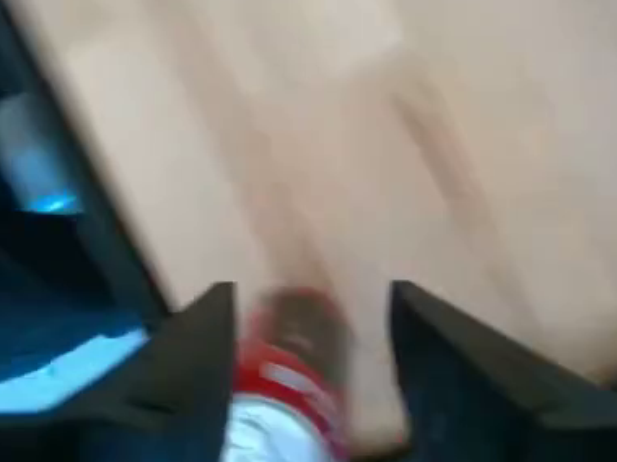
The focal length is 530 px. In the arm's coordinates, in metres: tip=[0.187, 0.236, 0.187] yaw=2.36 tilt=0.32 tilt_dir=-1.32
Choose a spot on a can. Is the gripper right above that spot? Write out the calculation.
Can: pixel (284, 453)
Spot straight below the gripper: (388, 183)
Offset right in the image: about -0.025 m
Offset up in the image: about -0.083 m
Image right, in the arm's axes = (cos(yaw), sin(yaw)) = (cos(2.36), sin(2.36)) = (-0.710, 0.704)
Image up, in the arm's axes = (-sin(yaw), cos(yaw)) = (-0.704, -0.710)
Move = offset right * image right + offset up * image up = -0.025 * (-0.710, 0.704) + (-0.083) * (-0.704, -0.710) = (0.076, 0.041) m
Goal = tip + move = (0.187, 0.236) + (0.076, 0.041) = (0.263, 0.277) m
Length of the move = sqrt(0.076^2 + 0.041^2) = 0.086 m
Lined up (within 0.02 m)? 0.086 >= 0.02, so no
